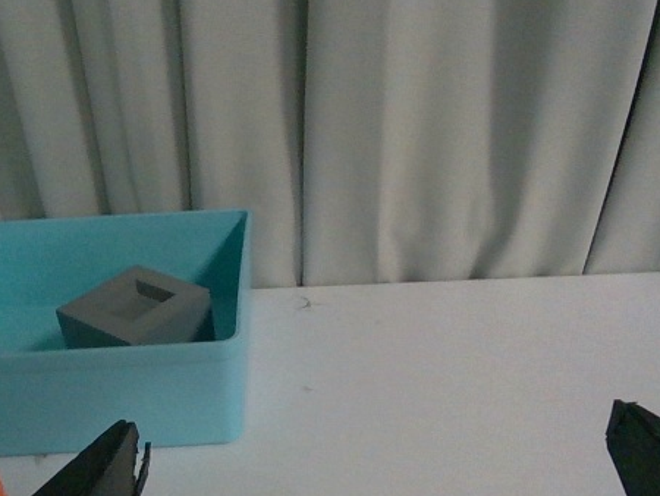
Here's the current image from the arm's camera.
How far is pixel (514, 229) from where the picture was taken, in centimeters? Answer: 63.7 cm.
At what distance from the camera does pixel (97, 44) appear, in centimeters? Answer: 51.0 cm.
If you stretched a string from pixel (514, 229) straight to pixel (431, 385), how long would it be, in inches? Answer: 8.7 in.
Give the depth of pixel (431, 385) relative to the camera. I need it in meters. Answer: 0.503 m.
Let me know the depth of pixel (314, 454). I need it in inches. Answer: 16.9 in.
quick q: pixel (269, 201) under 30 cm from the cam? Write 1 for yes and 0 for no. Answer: 0
